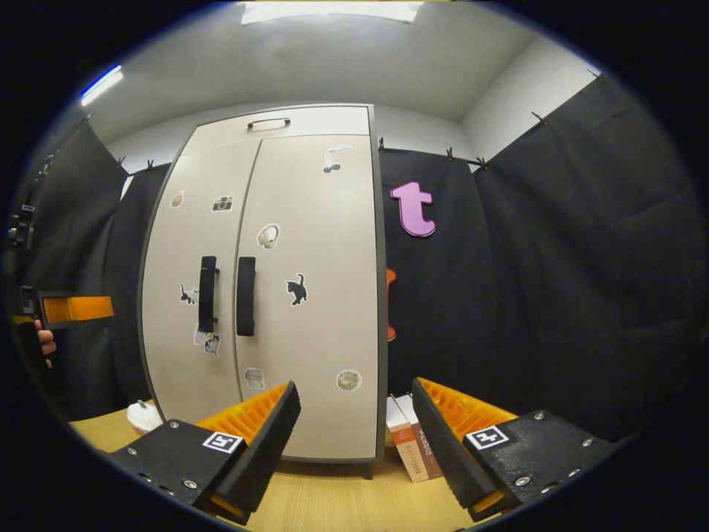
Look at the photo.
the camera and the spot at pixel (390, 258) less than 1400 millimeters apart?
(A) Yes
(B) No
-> A
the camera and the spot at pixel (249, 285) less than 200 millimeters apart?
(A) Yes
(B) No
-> B
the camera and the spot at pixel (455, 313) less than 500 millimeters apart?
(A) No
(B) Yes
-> A
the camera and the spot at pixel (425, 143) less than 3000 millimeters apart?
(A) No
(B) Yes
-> B
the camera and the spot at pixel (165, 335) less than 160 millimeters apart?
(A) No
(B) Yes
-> A
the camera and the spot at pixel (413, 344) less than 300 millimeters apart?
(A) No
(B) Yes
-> A
